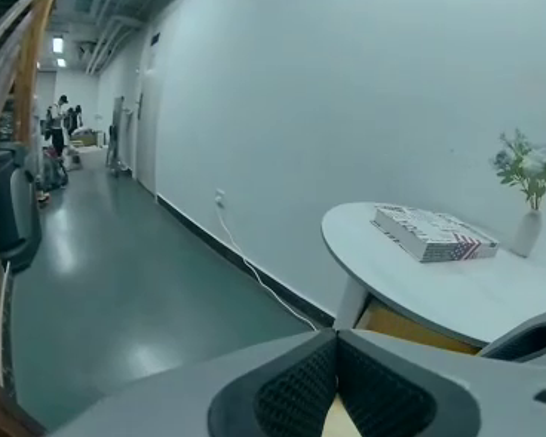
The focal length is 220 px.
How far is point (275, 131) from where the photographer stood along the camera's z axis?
1.056 meters

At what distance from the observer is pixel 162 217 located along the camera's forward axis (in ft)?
6.602

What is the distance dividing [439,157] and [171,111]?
202.6 cm

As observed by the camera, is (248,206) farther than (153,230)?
No

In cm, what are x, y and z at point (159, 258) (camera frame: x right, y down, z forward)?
(-75.2, 25.4, 145.6)

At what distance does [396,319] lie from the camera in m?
0.344

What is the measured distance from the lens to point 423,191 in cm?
63.7

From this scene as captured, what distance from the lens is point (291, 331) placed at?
1023 millimetres

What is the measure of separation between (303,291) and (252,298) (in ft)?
0.964

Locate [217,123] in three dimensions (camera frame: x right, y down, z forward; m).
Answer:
(-0.363, -0.588, 1.379)

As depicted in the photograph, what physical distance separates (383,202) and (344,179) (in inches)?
7.11

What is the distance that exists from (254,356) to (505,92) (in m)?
0.878

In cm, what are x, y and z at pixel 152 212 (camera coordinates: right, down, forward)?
(-112.5, -5.7, 206.3)

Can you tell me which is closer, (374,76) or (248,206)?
(374,76)

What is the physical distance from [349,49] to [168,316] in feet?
4.639

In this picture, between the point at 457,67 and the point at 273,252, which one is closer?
the point at 457,67

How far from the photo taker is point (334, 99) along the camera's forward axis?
814 mm

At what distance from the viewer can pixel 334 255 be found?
0.293 meters

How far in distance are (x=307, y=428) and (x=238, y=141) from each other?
1315 millimetres

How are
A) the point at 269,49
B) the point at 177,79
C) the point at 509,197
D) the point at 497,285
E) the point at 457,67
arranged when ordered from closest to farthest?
1. the point at 497,285
2. the point at 509,197
3. the point at 457,67
4. the point at 269,49
5. the point at 177,79

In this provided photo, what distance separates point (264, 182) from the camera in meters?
1.163

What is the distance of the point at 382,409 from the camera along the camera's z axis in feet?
0.205

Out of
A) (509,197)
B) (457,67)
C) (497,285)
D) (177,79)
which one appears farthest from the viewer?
(177,79)
